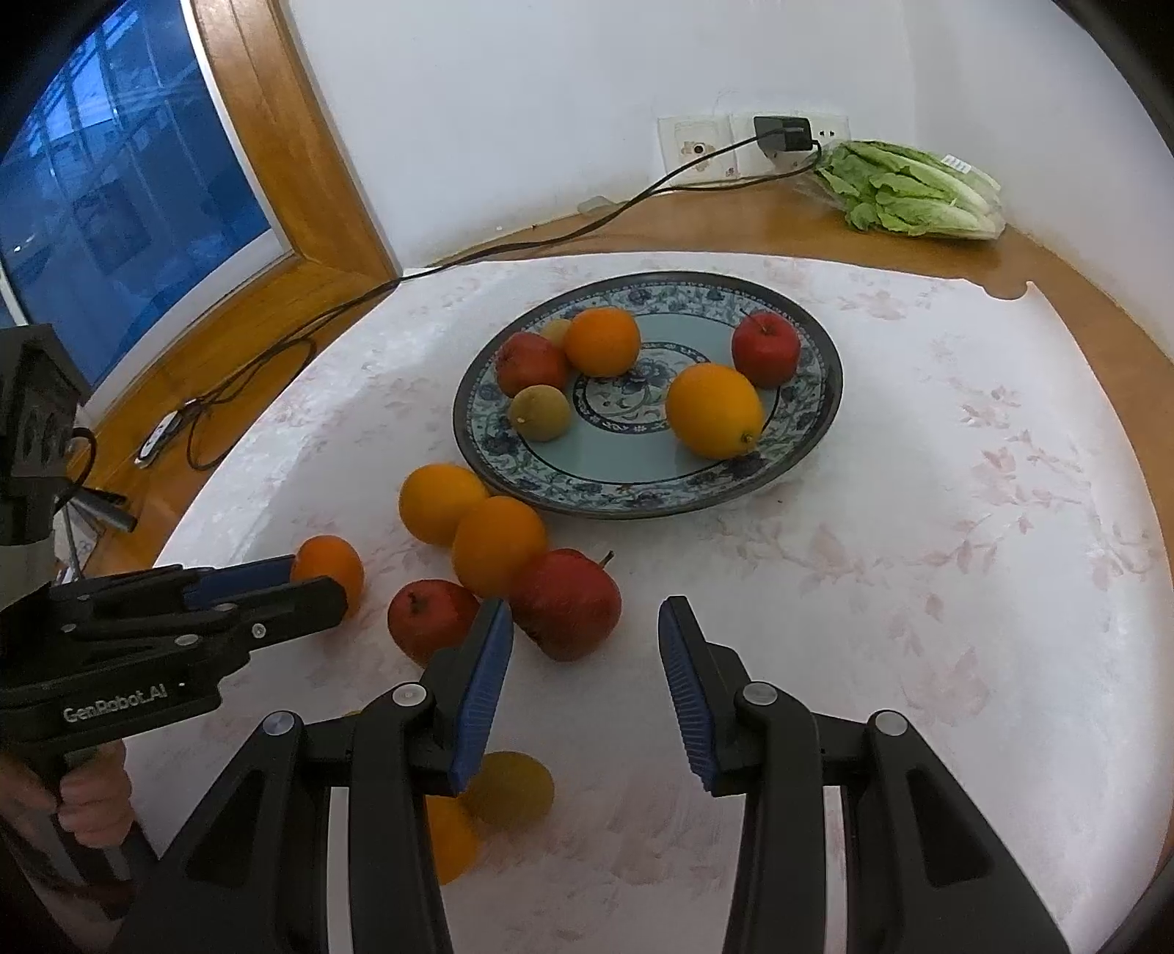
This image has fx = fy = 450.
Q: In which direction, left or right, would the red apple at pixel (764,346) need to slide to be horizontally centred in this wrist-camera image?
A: left
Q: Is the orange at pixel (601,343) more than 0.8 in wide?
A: yes
